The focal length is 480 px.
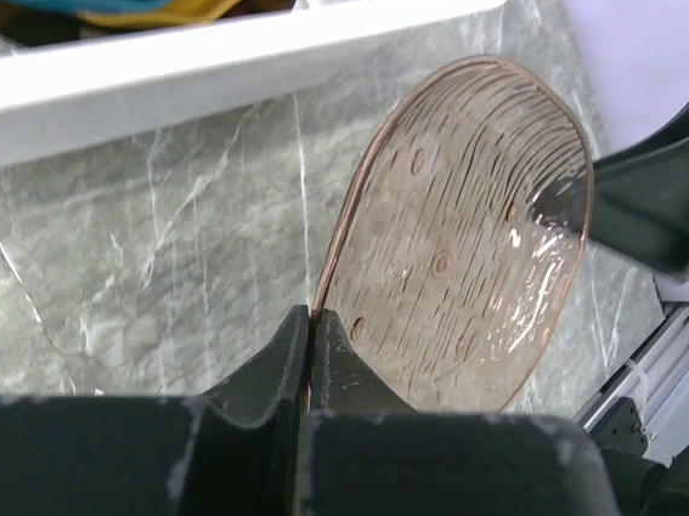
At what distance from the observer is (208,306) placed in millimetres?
308

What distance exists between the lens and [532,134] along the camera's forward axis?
18.8cm

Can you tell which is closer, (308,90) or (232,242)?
(232,242)

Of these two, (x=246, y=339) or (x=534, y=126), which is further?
(x=246, y=339)

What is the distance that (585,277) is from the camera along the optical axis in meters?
0.52

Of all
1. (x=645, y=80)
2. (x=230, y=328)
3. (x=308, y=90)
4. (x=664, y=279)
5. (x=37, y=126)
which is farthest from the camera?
(x=664, y=279)

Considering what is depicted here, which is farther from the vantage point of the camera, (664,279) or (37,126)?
(664,279)

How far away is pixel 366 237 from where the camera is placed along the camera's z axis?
0.16 m

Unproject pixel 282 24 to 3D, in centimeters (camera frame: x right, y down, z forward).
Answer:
(-2.1, -8.0, 16.3)

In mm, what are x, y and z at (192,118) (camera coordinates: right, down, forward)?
(-95, -87, 294)

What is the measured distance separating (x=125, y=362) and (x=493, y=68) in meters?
0.25

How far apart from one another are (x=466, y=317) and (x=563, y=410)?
13.94 inches

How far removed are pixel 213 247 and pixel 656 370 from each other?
0.56 metres

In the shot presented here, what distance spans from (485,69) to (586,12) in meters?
0.52

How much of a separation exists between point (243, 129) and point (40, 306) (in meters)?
0.17

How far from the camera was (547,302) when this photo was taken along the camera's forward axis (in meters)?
0.22

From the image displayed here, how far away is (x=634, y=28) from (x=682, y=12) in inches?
1.79

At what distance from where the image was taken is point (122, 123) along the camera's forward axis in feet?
0.78

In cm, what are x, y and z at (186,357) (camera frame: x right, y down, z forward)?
(-10.0, 6.3, 29.8)

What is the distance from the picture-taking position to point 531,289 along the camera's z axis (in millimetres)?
217

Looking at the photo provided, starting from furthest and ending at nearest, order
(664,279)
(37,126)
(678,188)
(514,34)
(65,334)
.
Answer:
(664,279)
(514,34)
(65,334)
(678,188)
(37,126)

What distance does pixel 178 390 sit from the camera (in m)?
0.29

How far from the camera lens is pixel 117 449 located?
0.03 meters
